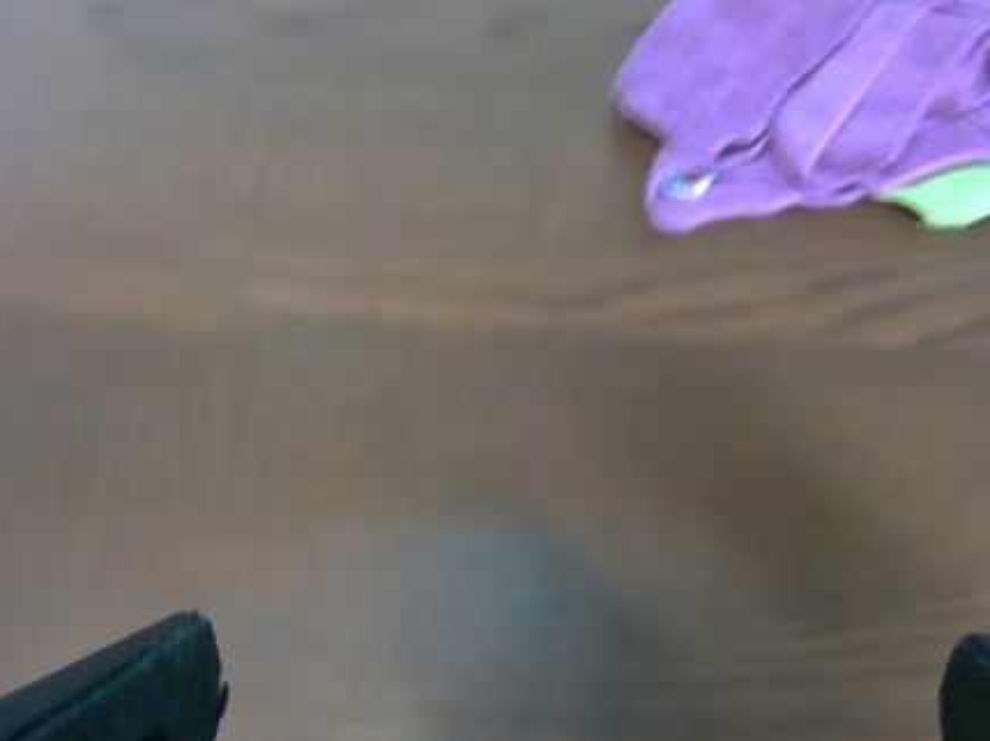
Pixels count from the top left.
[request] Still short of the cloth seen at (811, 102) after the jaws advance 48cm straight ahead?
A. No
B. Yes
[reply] A
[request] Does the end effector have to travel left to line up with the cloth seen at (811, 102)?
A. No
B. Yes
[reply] A
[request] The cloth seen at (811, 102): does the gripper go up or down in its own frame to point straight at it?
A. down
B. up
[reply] B
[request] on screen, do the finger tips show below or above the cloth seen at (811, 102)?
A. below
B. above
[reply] A
